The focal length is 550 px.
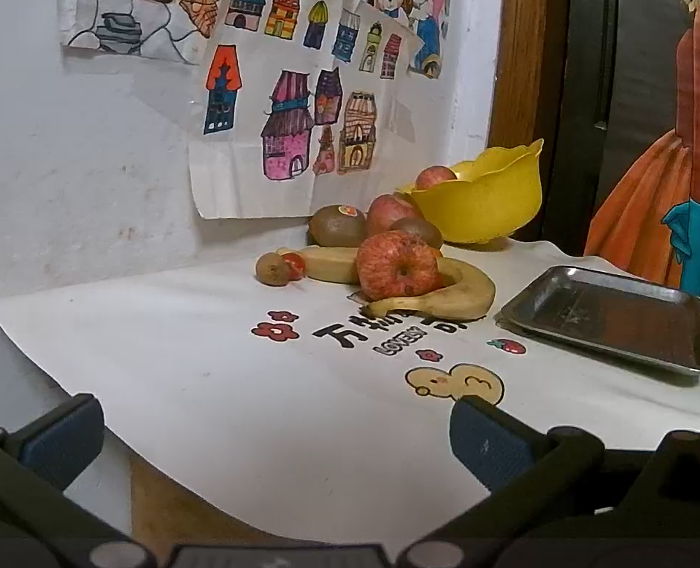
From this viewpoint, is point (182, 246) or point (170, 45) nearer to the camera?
point (170, 45)

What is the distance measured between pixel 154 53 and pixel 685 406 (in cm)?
47.8

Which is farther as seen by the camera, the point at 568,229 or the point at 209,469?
the point at 568,229

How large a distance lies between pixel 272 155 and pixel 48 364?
324mm

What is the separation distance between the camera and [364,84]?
2.072 feet

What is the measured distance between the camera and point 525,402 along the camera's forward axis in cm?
31.9

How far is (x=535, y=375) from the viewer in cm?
36.0

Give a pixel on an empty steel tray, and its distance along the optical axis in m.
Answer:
[615,318], 0.515 m

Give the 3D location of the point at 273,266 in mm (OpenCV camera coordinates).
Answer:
(-63, -14, 445)

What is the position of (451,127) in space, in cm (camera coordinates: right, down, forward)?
(18.0, -26.9, 90.1)

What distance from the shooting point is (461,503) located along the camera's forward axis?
21.9 centimetres

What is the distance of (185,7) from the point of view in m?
0.38

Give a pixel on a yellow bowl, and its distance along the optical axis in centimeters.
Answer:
(480, 193), 66.7 centimeters

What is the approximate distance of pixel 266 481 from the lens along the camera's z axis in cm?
21.4

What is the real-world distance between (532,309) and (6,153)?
0.46 meters

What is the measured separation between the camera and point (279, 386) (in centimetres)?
29.4

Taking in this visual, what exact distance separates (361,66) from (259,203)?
23.7 centimetres

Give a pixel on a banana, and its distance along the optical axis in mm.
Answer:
(447, 301), 432 mm

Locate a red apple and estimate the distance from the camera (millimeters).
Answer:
(398, 267), 435 millimeters

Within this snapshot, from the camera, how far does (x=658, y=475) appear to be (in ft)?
0.25

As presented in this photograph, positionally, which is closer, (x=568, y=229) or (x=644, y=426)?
(x=644, y=426)
